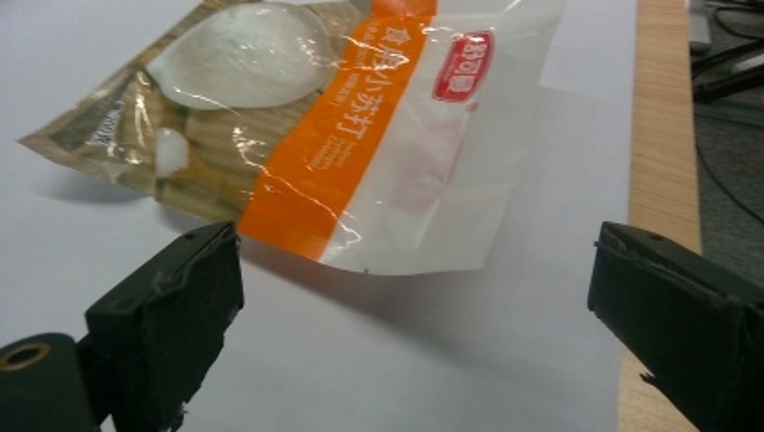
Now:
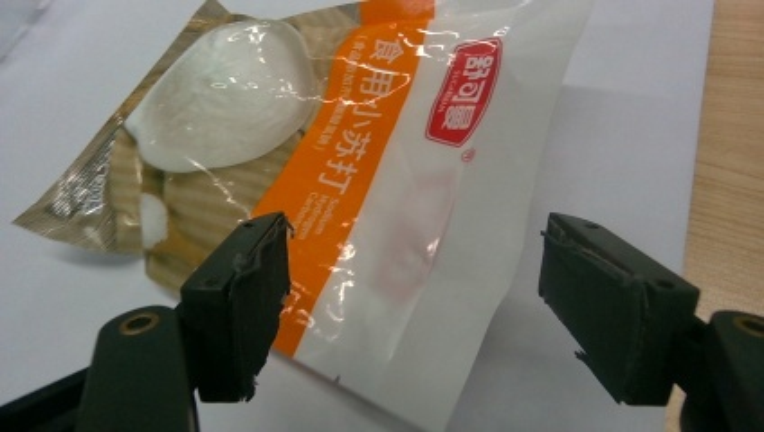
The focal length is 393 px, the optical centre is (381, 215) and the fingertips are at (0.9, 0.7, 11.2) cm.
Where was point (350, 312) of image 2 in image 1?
[373, 223]
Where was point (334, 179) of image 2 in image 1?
[351, 127]
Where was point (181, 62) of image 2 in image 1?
[203, 26]
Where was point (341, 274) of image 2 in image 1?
[362, 196]
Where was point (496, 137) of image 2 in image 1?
[494, 96]
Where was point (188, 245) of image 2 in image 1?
[210, 172]
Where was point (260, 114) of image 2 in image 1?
[281, 73]
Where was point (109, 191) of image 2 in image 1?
[122, 126]
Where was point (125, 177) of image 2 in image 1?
[141, 115]
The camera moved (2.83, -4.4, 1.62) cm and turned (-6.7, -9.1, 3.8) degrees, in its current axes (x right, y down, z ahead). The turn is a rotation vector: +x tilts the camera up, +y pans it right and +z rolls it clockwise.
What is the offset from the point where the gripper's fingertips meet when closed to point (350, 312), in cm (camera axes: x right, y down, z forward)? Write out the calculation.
In image 1: (373, 223)
Lens distortion: small
Without the rotation = (373, 223) rotated by (6.7, 9.1, -3.8) degrees = (435, 175)
Shift in y = 175 - 312 = -137 px
Pixels from centre = 175 - 215 = -40 px
Depth = (focal length * move down - pixels from centre * move ahead) / shift = (393 * (-4.4) - (-40) * 1.62) / (-137) = (-1729.2 - (-64.8)) / (-137) = -1664.4 / (-137) = 12.1 cm
Right of the camera = (x - centre x) * depth / focal length = (350 - 381) * 12.1 / 393 = -1.0 cm
Down from the camera = (y - centre y) * depth / focal length = (312 - 215) * 12.1 / 393 = 3.0 cm
Offset = (right, down, depth) - fingertips = (-1.0, 3.0, 12.1) - (0.9, 0.7, 11.2) = (-1.9, 2.3, 0.9) cm
Would closing now pinch that exact spot? no
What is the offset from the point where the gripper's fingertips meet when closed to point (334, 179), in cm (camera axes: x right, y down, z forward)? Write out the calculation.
In image 1: (351, 127)
Lens distortion: small
Without the rotation = (351, 127) rotated by (6.7, 9.1, -3.8) degrees = (406, 77)
Shift in y = 77 - 179 = -102 px
Pixels from centre = 77 - 215 = -138 px
Depth = (focal length * move down - pixels from centre * move ahead) / shift = (393 * (-4.4) - (-138) * 1.62) / (-102) = (-1729.2 - (-223.56)) / (-102) = -1505.64 / (-102) = 14.8 cm
Right of the camera = (x - centre x) * depth / focal length = (334 - 381) * 14.8 / 393 = -1.8 cm
Down from the camera = (y - centre y) * depth / focal length = (179 - 215) * 14.8 / 393 = -1.4 cm
Offset = (right, down, depth) - fingertips = (-1.8, -1.4, 14.8) - (0.9, 0.7, 11.2) = (-2.7, -2.1, 3.6) cm
Would closing now pinch that exact spot? no
